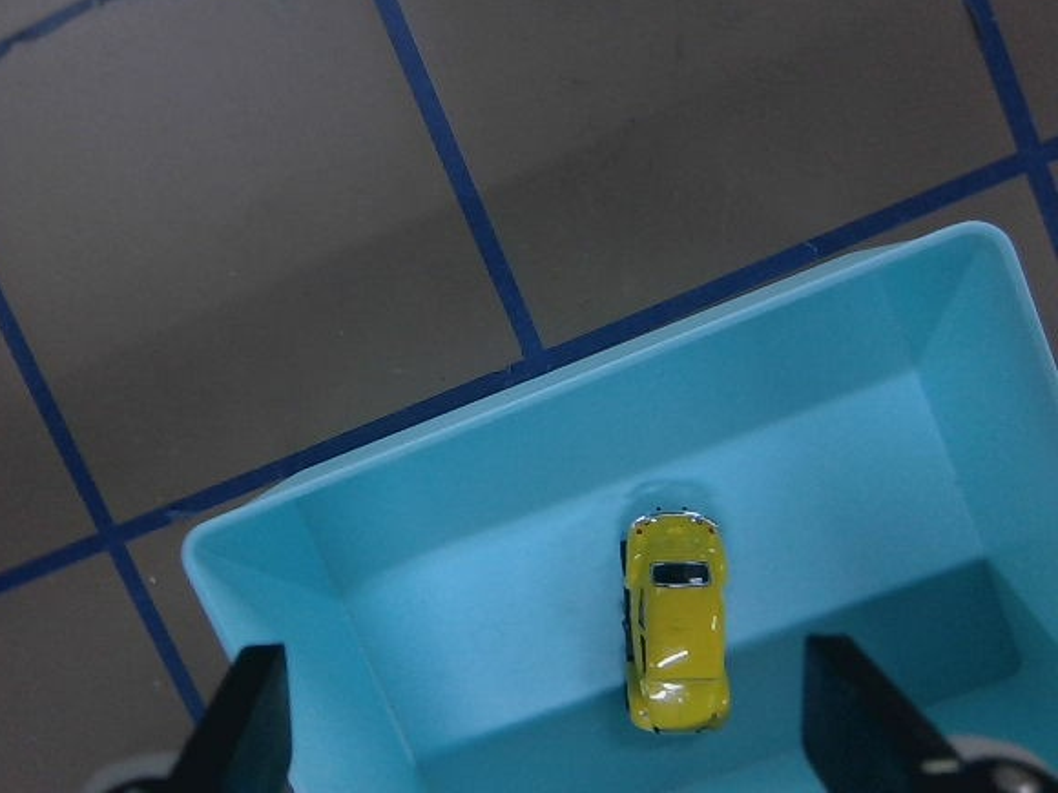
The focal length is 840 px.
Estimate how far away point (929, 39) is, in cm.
37.3
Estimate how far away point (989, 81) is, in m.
0.37
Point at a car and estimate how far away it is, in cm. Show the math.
Pixel: (670, 551)
Endpoints: (672, 512), (680, 731)
Size in pixels = sqrt((680 - 672)^2 + (731 - 512)^2) = 219 px
Real size: about 9.9 cm
Distance = focal length * real size / size in pixels = 840 * 9.9 / 219 = 38.0 cm
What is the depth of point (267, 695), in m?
0.13
